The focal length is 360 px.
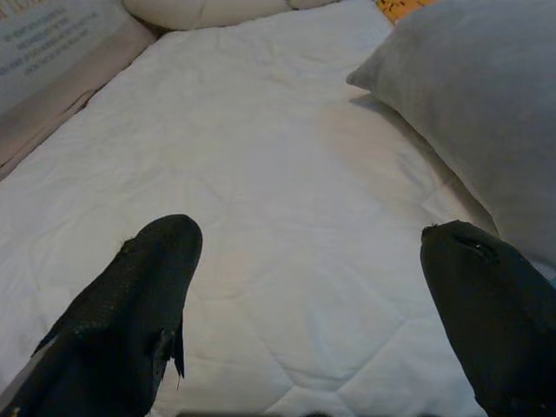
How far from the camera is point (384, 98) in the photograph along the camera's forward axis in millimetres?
488

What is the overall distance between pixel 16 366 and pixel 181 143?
14.45 inches

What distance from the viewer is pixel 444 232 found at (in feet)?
0.292

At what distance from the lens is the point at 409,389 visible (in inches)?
11.49

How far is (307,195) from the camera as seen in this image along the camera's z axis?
1.430 feet

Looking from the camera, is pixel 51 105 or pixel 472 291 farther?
pixel 51 105

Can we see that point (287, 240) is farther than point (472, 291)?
Yes

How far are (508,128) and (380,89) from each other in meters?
0.222

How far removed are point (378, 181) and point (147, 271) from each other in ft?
1.288

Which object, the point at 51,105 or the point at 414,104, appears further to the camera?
the point at 51,105

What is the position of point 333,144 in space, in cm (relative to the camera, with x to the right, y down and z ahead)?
(7.5, -9.5, 50.6)

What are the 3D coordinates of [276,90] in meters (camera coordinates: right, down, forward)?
(-0.007, -0.231, 0.681)

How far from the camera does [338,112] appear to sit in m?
0.572

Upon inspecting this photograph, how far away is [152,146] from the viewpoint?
599mm

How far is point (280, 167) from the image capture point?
1.606ft

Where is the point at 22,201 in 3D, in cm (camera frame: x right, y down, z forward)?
(-39.8, -1.6, 54.3)

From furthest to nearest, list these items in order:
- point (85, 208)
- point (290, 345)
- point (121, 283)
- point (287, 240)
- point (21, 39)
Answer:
point (21, 39)
point (85, 208)
point (287, 240)
point (290, 345)
point (121, 283)

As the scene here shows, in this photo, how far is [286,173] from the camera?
1.564 feet

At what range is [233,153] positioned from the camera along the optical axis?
538mm

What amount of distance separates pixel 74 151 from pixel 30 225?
19.8 centimetres

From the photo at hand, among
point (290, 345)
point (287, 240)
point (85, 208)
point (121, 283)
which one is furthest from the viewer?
point (85, 208)

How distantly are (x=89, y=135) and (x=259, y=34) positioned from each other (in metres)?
0.539

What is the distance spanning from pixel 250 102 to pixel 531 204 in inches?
19.82
